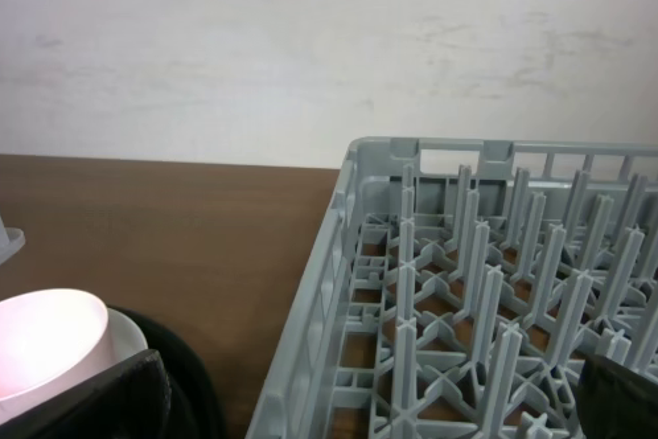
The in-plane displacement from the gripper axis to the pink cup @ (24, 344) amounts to 7.1 in to the left and 3.2 in down.
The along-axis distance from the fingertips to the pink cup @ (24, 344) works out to 4.0 in.
